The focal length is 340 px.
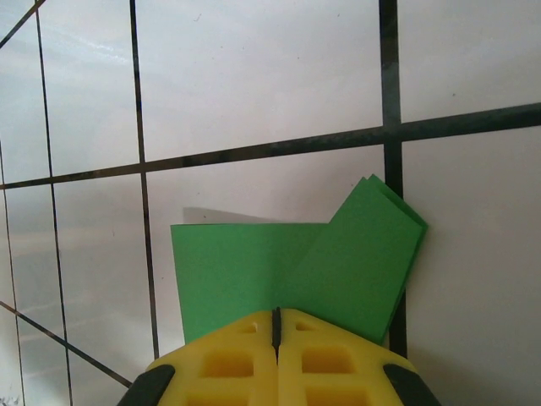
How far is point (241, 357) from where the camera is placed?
71 millimetres

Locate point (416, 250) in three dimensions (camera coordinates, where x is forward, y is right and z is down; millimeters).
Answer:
(71, 31, 9)

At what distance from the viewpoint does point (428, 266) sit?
0.070 m

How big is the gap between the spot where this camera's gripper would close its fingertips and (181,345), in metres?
0.053

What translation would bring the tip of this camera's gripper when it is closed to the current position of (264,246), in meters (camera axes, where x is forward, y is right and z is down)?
(0.002, -0.004, -0.023)

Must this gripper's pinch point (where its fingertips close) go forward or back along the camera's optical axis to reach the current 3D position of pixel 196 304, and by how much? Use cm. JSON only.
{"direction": "forward", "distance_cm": 2.3}

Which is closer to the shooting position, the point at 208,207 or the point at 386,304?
the point at 386,304

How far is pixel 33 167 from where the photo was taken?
0.215 metres

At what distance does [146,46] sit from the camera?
12.6 centimetres

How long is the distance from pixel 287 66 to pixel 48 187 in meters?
0.181

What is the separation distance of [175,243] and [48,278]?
0.480 ft

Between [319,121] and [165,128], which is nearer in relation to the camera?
[319,121]

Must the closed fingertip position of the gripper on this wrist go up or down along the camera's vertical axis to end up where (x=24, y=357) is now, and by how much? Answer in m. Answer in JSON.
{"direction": "down", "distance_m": 0.083}

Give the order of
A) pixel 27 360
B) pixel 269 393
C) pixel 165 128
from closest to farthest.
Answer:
1. pixel 269 393
2. pixel 165 128
3. pixel 27 360

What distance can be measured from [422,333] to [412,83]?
53mm

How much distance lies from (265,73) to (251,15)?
1.8cm

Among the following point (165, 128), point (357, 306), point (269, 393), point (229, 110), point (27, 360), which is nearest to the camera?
point (269, 393)

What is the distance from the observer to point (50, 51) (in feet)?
0.601

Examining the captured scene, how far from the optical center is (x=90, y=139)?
161mm

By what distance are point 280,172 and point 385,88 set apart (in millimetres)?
34

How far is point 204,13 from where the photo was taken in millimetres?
106

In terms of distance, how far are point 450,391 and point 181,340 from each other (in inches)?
3.66

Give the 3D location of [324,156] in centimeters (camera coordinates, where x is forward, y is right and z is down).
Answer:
(8.3, 1.3, -1.3)

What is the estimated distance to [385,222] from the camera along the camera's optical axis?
0.241 feet

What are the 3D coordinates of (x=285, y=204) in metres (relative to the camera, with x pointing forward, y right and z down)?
(0.092, 0.004, -0.001)

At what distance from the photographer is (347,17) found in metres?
0.077

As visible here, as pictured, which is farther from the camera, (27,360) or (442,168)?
(27,360)
